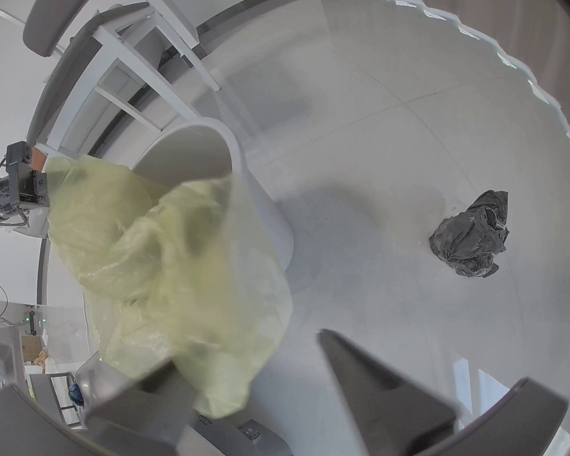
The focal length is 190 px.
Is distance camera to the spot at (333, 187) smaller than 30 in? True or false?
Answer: true
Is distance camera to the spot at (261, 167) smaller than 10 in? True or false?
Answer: false
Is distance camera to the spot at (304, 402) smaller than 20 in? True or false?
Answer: true
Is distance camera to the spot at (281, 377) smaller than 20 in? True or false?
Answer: true
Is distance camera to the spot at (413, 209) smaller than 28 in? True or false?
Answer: true
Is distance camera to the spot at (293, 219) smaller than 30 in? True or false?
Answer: true
